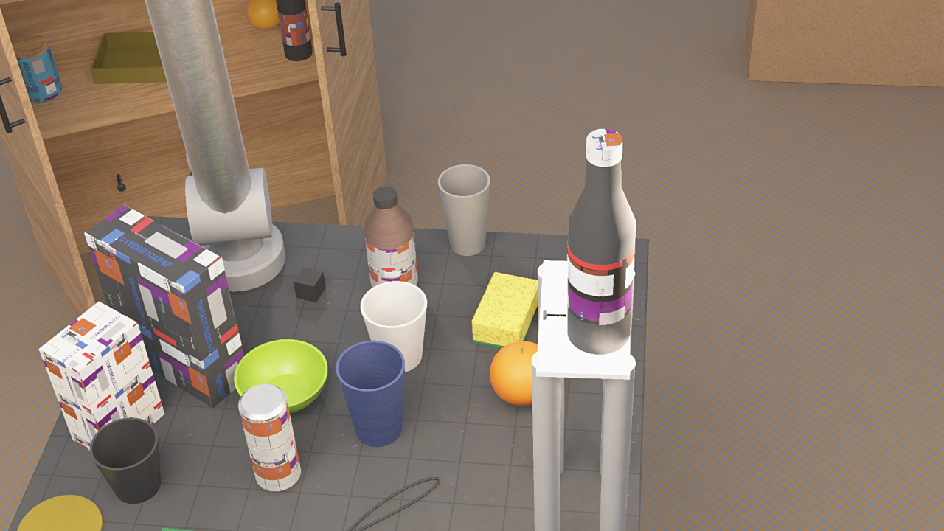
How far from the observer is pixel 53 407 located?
2.65m

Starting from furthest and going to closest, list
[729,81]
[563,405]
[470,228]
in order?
[729,81]
[470,228]
[563,405]

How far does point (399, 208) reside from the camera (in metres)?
1.71

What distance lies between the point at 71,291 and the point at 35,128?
0.51 m

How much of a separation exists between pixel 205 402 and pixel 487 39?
2042mm

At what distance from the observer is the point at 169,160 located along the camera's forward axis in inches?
125.33

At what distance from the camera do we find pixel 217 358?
64.13 inches

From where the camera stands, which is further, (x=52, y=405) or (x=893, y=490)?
(x=52, y=405)

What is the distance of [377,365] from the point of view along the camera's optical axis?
1.60 metres

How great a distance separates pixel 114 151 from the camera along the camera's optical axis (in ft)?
10.41

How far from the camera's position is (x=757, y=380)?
262.4 cm

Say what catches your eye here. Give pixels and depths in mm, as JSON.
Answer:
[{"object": "bottle", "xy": [600, 252], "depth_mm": 1183}, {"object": "cup", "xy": [465, 207], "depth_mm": 1778}]

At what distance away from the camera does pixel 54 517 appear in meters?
1.55

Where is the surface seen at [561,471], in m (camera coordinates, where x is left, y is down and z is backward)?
(-0.104, 0.238, -1.564)

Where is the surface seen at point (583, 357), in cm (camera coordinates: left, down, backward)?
(-10.5, 8.6, -127.0)

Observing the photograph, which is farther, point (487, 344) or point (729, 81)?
point (729, 81)

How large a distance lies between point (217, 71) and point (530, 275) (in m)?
0.51

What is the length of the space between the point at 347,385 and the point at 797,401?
130.1 cm
